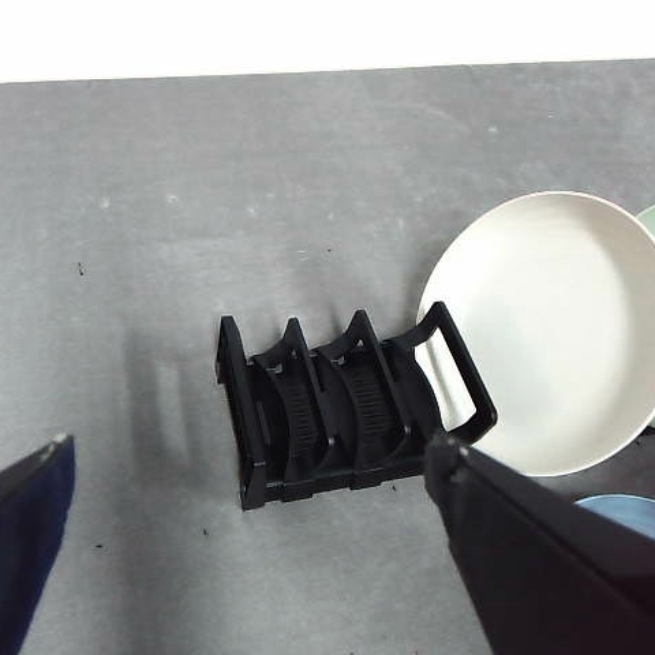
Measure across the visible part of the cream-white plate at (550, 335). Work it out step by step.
Real size ≈ 19.3 cm
Edges: (504, 204), (618, 450)
Size in pixels = √((618 - 504)² + (450 - 204)²) = 271 px
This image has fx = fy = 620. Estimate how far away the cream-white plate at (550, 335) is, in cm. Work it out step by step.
Depth = focal length × real size / size in pixels = 620 × 19.3 / 271 = 44.2 cm
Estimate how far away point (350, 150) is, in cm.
71.1
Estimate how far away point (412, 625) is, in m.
0.422
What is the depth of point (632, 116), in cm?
80.1
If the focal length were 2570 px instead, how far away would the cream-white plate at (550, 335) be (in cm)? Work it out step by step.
Depth = focal length × real size / size in pixels = 2570 × 19.3 / 271 = 183.0 cm
